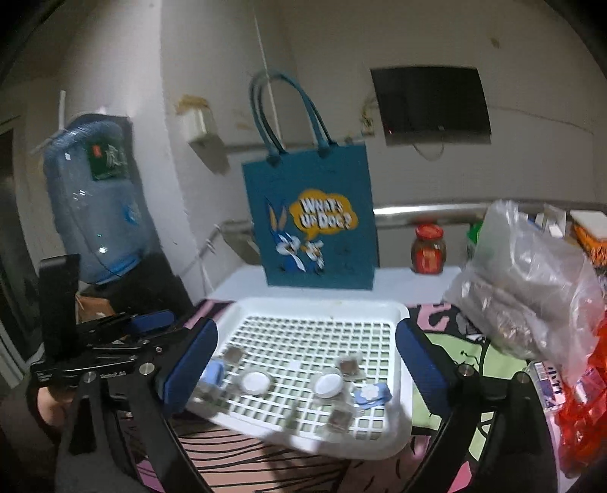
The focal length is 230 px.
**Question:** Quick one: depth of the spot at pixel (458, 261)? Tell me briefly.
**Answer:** It's 49.9 centimeters away.

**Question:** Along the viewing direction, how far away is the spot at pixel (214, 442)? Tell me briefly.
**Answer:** Estimated at 20.4 centimeters.

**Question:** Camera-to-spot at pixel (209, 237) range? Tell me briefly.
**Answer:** Looks like 60.9 centimeters.

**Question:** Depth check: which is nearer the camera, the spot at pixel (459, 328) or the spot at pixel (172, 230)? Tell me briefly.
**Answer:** It looks like the spot at pixel (459, 328) is nearer.

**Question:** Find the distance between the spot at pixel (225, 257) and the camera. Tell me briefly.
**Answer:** I'd estimate 67.2 centimeters.

